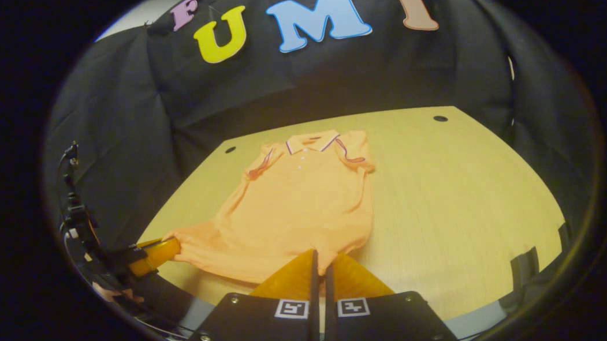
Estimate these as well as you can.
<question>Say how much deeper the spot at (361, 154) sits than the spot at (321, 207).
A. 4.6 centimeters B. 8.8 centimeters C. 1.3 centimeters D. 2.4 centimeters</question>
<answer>B</answer>
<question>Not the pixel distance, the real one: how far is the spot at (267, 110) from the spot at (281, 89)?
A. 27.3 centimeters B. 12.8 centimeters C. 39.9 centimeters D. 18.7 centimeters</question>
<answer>B</answer>
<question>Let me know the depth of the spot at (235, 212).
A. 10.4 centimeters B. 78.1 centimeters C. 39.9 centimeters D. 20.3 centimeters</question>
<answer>C</answer>
